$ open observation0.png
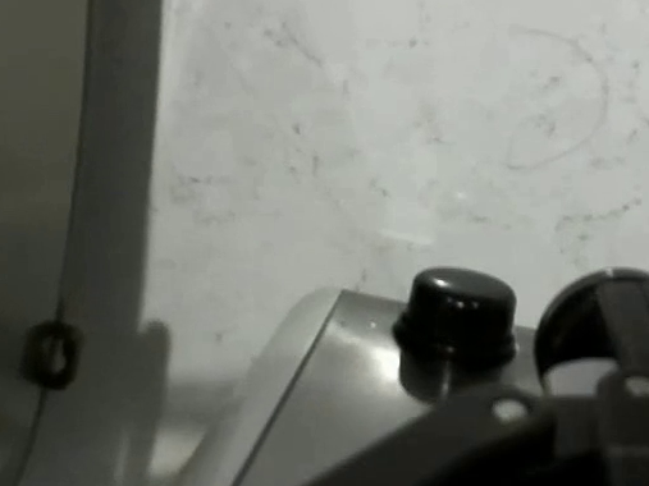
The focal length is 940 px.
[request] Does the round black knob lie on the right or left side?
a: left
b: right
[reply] b
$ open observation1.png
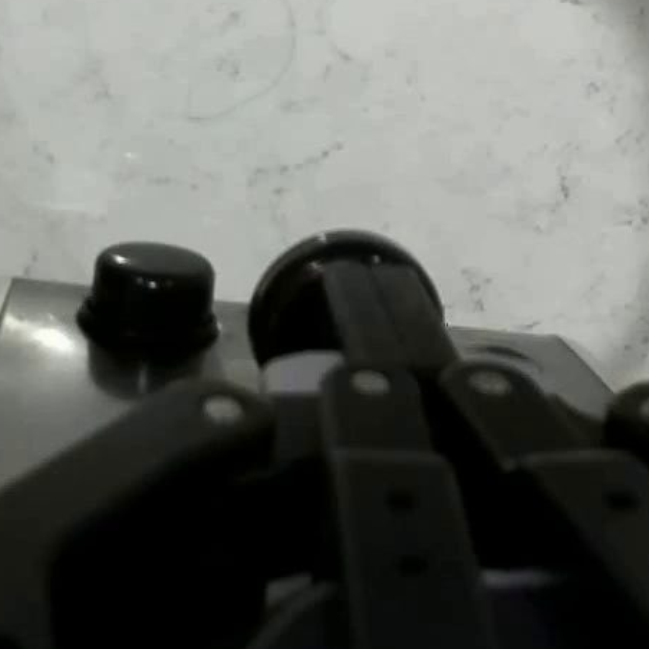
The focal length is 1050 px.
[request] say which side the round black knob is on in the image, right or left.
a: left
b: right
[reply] a
